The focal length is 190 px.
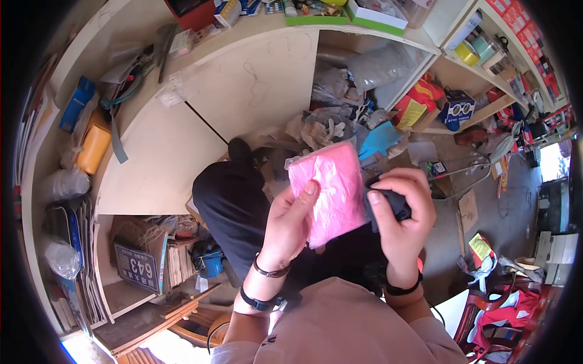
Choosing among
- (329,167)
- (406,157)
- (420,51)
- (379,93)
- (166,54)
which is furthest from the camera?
(406,157)

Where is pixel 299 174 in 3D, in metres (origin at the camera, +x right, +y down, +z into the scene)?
(0.000, -0.009, 0.218)

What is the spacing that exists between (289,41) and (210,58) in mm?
212

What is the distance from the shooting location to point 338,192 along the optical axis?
22.6cm

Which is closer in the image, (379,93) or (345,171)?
(345,171)

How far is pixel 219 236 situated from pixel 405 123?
1211 mm

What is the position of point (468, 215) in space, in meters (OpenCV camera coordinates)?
(1.503, 0.296, 1.130)

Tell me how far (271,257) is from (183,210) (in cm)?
77.7

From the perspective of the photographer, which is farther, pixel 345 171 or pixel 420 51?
pixel 420 51

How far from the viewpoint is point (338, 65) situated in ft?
2.384

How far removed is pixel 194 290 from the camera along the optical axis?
1.020 metres

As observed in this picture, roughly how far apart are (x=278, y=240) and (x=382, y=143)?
75.2cm

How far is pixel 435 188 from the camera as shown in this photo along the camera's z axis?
112.5 centimetres

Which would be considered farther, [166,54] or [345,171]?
[166,54]

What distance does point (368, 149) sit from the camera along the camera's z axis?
32.43 inches

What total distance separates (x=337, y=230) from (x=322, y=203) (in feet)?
0.157

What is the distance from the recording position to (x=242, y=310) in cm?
29.7

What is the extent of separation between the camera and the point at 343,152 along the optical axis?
8.31 inches

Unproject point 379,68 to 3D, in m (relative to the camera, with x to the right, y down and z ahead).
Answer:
(0.326, -0.460, 0.604)

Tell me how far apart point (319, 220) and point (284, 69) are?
494 millimetres

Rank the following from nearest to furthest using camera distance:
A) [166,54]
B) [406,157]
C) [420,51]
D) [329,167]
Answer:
1. [329,167]
2. [166,54]
3. [420,51]
4. [406,157]

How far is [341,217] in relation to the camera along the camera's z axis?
0.783 feet

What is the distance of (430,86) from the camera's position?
0.660 metres
